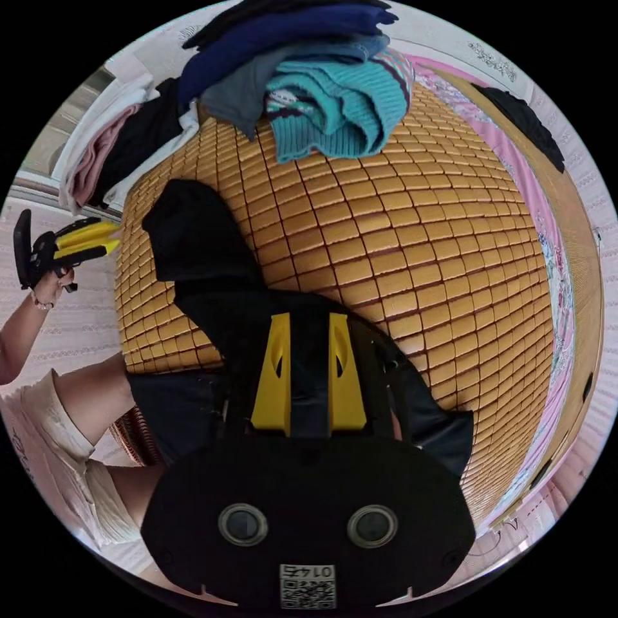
In this image, the depth of pixel [301, 278] is roughly 0.222 meters.
The camera sees pixel [159, 373] at a depth of 0.266 meters.
The z-distance from the camera to pixel [255, 292] is 0.215 meters.
From the lens, pixel [413, 308] is about 0.204 meters away.
The vector from pixel [413, 308] to pixel [443, 224] has a length of 0.132 meters.
